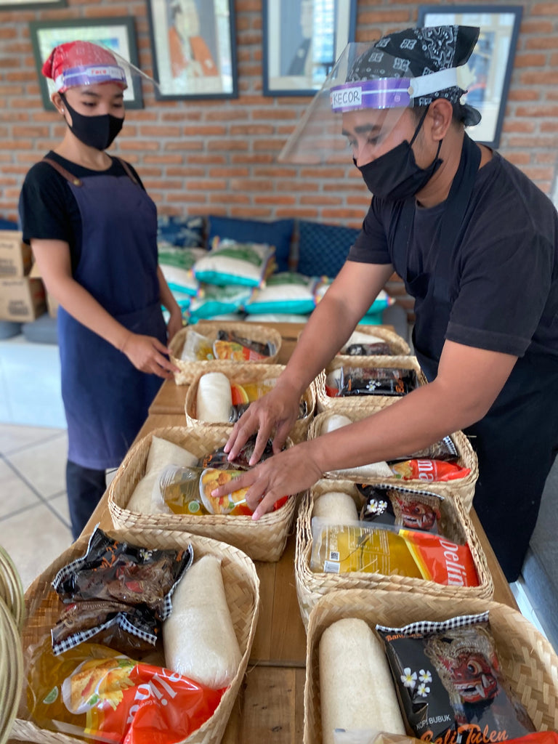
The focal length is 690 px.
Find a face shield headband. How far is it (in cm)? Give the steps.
Pixel: (389, 91)
Opposite edges: (331, 101), (456, 79)
Apparent size = sqrt((456 - 331)^2 + (101 - 79)^2) = 127 px
Actual size ≈ 19.5 cm
Depth = focal length * actual size / apparent size = 690 * 19.5 / 127 = 105.9 cm
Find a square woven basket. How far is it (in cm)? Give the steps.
Pixel: (376, 581)
Opposite edges: (296, 553), (488, 569)
Apparent size = sqrt((488 - 296)^2 + (569 - 553)^2) = 193 px
Actual size ≈ 26.4 cm
Depth = focal length * actual size / apparent size = 690 * 26.4 / 193 = 94.4 cm
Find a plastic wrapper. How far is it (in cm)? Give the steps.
Pixel: (389, 553)
Opposite edges: (313, 540), (474, 566)
Apparent size = sqrt((474 - 313)^2 + (566 - 540)^2) = 163 px
Actual size ≈ 23.7 cm
Depth = focal length * actual size / apparent size = 690 * 23.7 / 163 = 100.3 cm
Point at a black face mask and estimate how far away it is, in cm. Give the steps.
Pixel: (399, 171)
Opposite edges: (368, 187), (441, 146)
Apparent size = sqrt((441 - 368)^2 + (187 - 146)^2) = 84 px
Actual size ≈ 14.0 cm
Depth = focal length * actual size / apparent size = 690 * 14.0 / 84 = 115.0 cm
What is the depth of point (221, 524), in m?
1.025
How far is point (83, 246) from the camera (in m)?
1.676
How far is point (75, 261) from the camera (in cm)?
168.8
